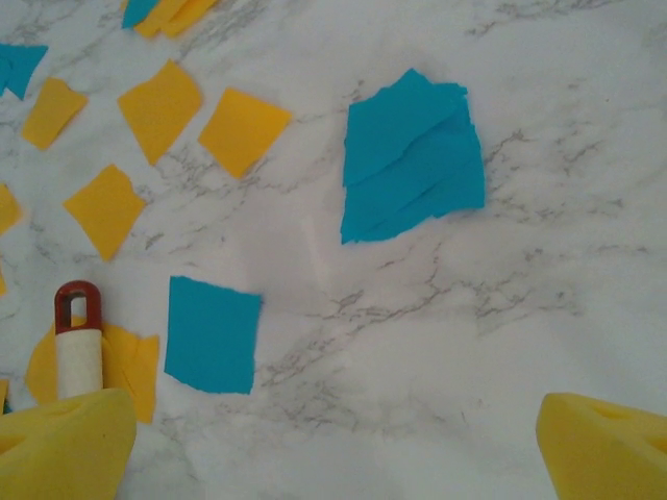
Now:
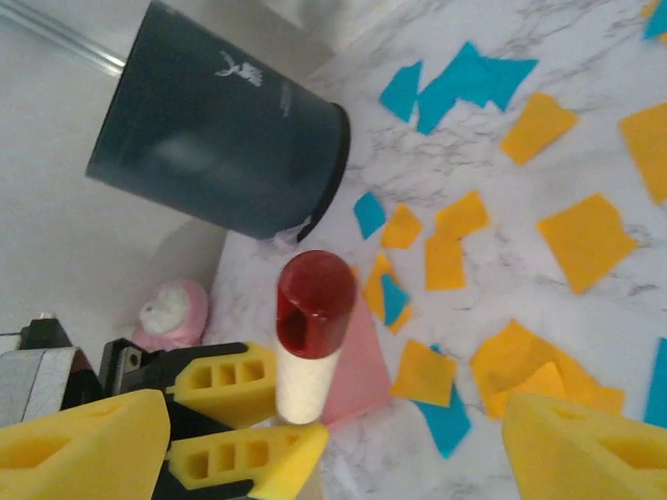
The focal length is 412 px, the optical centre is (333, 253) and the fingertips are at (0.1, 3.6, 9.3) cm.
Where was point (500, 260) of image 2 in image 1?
[38, 251]
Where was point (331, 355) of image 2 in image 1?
out of view
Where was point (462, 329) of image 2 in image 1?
[10, 339]
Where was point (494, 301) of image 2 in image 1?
[38, 297]
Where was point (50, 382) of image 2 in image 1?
out of view
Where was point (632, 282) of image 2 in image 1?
[146, 236]
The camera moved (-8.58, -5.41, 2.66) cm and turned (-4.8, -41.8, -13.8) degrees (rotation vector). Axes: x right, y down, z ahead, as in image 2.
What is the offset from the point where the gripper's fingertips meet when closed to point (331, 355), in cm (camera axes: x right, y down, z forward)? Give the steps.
Match in image 1: out of view, so can't triangulate
Depth by eye ≈ 13.2 cm
Right of the camera = (x - centre x) * depth / focal length = (331 - 333) * 13.2 / 412 = -0.1 cm
Down from the camera = (y - centre y) * depth / focal length = (355 - 253) * 13.2 / 412 = 3.3 cm
From the fingertips = (right, down, depth) - fingertips = (-0.1, 3.3, 13.2) - (0.1, 3.6, 9.3) = (-0.2, -0.3, 3.9) cm
Would closing now pinch that exact spot? no
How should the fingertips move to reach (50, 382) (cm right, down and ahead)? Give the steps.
Match in image 1: out of view, so can't triangulate
Depth by eye ≈ 12.7 cm
Right of the camera = (x - centre x) * depth / focal length = (50 - 333) * 12.7 / 412 = -8.7 cm
Down from the camera = (y - centre y) * depth / focal length = (382 - 253) * 12.7 / 412 = 4.0 cm
From the fingertips = (right, down, depth) - fingertips = (-8.7, 4.0, 12.7) - (0.1, 3.6, 9.3) = (-8.8, 0.4, 3.4) cm
Would closing now pinch that exact spot? no
